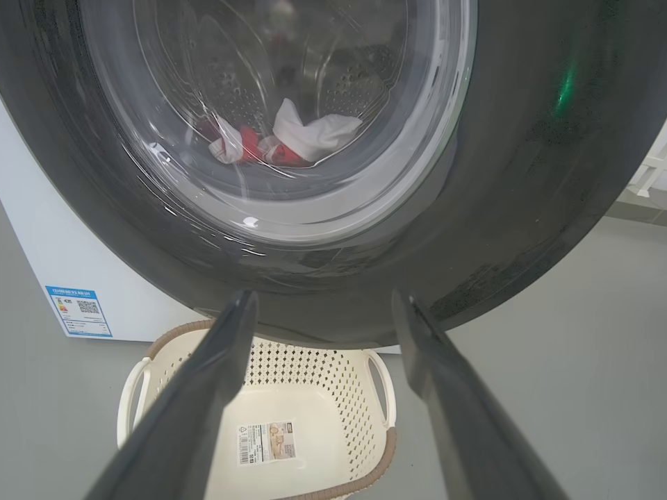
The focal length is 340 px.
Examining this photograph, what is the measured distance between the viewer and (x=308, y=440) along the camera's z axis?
49.9 centimetres

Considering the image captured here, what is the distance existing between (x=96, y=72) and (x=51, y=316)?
494 mm

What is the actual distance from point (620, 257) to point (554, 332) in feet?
1.607

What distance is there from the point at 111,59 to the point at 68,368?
478 mm

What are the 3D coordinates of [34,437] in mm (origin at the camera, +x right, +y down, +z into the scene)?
(-408, 257, 439)

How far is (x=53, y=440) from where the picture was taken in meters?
0.442

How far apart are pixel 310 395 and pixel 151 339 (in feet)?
0.913

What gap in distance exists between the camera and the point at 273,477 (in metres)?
0.454

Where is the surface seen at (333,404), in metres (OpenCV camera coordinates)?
(-0.001, 0.243, 0.540)

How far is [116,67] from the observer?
0.302m

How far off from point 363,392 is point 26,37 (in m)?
0.510

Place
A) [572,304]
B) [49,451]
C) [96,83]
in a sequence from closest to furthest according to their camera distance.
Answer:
[96,83] < [49,451] < [572,304]

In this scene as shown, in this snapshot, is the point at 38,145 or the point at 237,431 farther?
the point at 237,431

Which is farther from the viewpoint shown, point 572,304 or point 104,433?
point 572,304

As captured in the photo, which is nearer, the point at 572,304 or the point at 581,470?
the point at 581,470

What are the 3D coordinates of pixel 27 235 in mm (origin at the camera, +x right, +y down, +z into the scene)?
(-379, -17, 400)

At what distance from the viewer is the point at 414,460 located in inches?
19.88

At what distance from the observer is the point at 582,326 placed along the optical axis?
78.5cm

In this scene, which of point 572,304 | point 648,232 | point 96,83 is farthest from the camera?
point 648,232

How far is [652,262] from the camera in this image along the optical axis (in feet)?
3.396

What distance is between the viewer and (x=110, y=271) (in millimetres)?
450

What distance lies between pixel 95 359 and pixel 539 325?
87.0cm

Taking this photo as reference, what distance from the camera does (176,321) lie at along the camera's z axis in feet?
1.730
